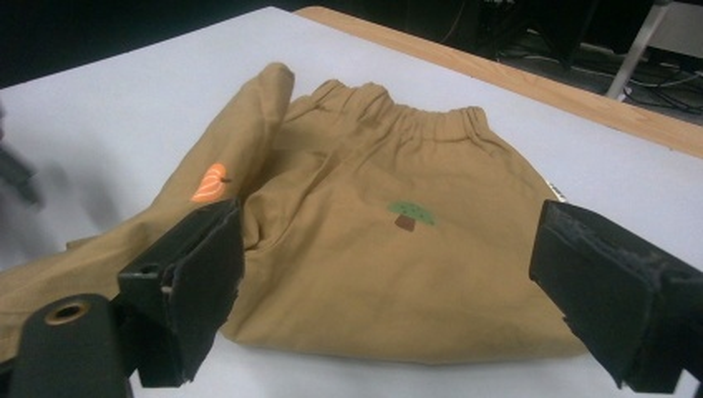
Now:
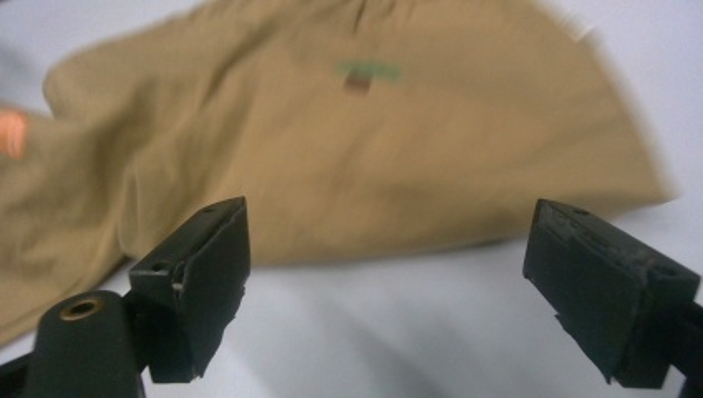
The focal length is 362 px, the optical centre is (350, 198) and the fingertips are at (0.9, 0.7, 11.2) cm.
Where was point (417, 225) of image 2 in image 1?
[440, 342]
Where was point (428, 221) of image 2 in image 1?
[449, 340]
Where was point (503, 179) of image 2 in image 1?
[504, 313]
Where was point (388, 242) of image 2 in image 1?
[416, 354]
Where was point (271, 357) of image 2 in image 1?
out of view
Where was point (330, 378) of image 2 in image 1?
out of view
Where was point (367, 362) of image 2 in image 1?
out of view
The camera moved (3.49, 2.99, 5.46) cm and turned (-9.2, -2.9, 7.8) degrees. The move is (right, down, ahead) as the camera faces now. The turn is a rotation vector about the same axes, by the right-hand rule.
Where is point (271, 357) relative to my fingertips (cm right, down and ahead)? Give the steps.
In image 1: out of view, so can't triangulate
Depth by eye ≈ 13.0 cm
Right of the camera = (x − centre x) × depth ÷ focal length = (271 − 350) × 13.0 ÷ 362 = -2.8 cm
Down from the camera = (y − centre y) × depth ÷ focal length = (357 − 198) × 13.0 ÷ 362 = 5.7 cm
From the fingertips = (right, down, depth) − fingertips = (-2.8, 5.7, 13.0) − (0.9, 0.7, 11.2) = (-3.7, 5.0, 1.8) cm
Is that point where the fingertips would close? no
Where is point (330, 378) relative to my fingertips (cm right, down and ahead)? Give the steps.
In image 1: out of view, so can't triangulate
Depth by eye ≈ 12.3 cm
Right of the camera = (x − centre x) × depth ÷ focal length = (330 − 350) × 12.3 ÷ 362 = -0.7 cm
Down from the camera = (y − centre y) × depth ÷ focal length = (378 − 198) × 12.3 ÷ 362 = 6.1 cm
From the fingertips = (right, down, depth) − fingertips = (-0.7, 6.1, 12.3) − (0.9, 0.7, 11.2) = (-1.6, 5.4, 1.1) cm
Is that point where the fingertips would close? no
